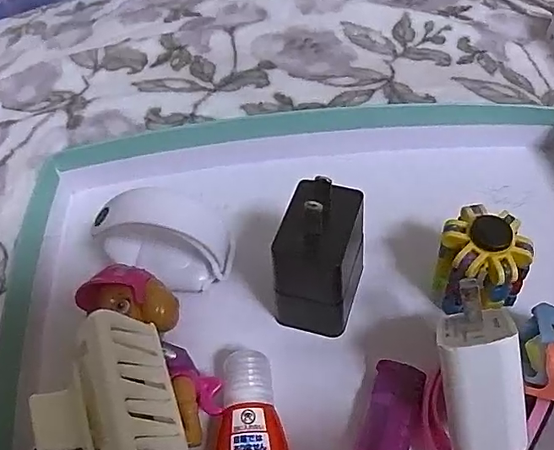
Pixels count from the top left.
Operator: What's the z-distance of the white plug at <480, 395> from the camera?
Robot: Close to 14.8 centimeters.
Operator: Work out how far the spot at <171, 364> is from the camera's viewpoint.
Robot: The depth is 18.5 centimeters.
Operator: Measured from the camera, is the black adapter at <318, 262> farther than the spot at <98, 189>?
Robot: no
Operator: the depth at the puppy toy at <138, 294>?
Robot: 19.9 centimeters or so.
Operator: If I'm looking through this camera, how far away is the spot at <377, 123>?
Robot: The depth is 27.2 centimeters.
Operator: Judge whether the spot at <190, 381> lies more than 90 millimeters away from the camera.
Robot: yes
